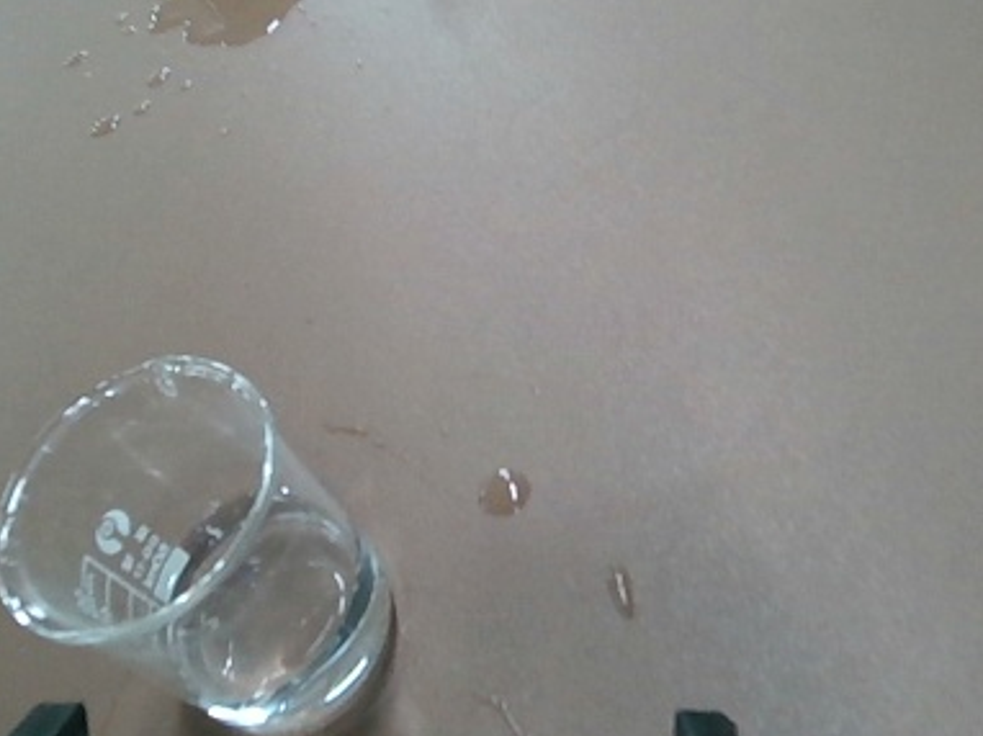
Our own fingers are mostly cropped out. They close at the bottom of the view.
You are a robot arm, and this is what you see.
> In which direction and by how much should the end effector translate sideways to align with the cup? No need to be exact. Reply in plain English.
Measured sideways from the fingers, the position of the cup is 5 centimeters left.
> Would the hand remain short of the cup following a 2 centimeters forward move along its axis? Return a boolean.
True
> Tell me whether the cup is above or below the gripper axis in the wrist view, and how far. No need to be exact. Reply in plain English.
In the gripper's frame, the cup's up/down displacement from the approach line is 2 centimeters up.
